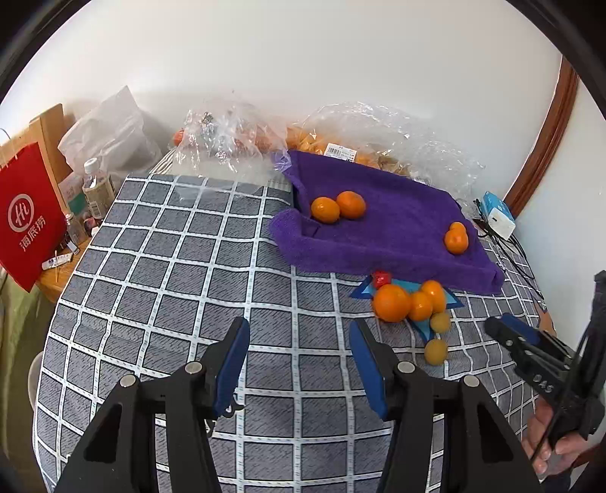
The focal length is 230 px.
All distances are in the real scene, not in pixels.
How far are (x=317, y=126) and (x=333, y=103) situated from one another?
88 millimetres

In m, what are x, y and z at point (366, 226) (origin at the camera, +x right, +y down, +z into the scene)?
(0.092, -0.050, 0.305)

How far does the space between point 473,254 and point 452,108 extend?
1.217 ft

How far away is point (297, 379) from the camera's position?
169mm

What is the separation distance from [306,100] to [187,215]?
361 mm

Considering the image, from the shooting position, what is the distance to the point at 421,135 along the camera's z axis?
41.4 cm

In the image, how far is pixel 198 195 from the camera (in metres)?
0.269

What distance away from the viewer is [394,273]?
0.818 ft

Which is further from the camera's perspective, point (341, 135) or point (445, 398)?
point (341, 135)

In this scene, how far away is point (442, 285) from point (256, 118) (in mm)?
396

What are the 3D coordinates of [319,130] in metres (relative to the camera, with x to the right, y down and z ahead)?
(0.040, -0.260, 0.402)

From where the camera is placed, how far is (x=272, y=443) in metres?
0.133

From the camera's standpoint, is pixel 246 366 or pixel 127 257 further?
pixel 127 257

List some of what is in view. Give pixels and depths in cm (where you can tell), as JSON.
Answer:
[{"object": "checked cloth", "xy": [171, 266], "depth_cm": 21.0}, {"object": "purple-towelled tray", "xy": [383, 243]}]

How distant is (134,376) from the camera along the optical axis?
0.062m

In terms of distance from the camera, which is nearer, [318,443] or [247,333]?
[247,333]

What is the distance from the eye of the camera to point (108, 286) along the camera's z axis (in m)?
0.172

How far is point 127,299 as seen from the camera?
0.565 ft
